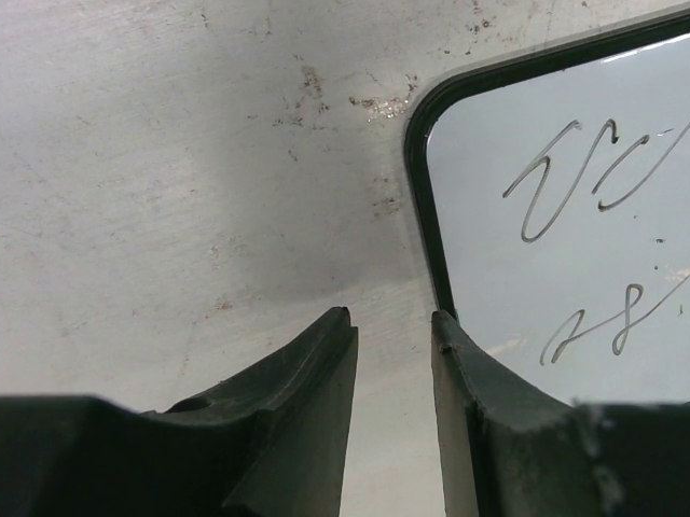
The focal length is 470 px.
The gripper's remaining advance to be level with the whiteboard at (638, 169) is 50 millimeters.
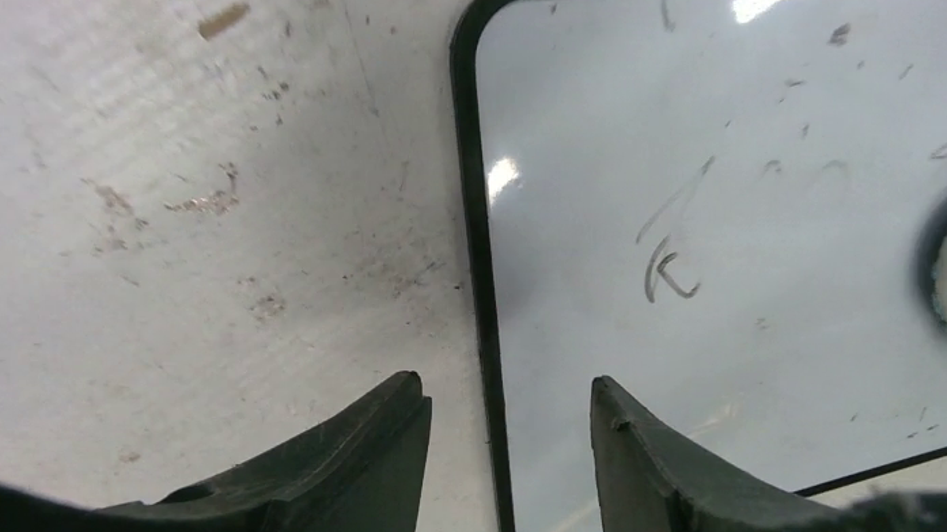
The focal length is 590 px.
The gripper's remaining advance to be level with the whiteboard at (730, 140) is 77 millimeters.
